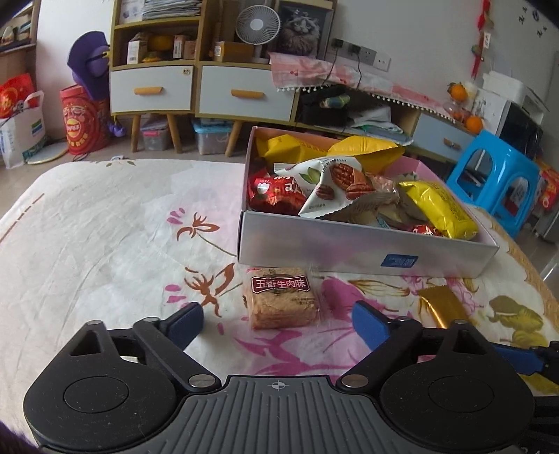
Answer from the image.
The gold wrapped bar: which way does the silver cardboard box @ (349, 244) have to move to get there, right or left?
a: left
b: right
b: right
width of the brown biscuit packet more than 80mm?
a: No
b: Yes
a: No
Which way along the image's horizontal axis does the brown biscuit packet need to go to meet the gold wrapped bar? Select left or right.
a: left
b: right
b: right
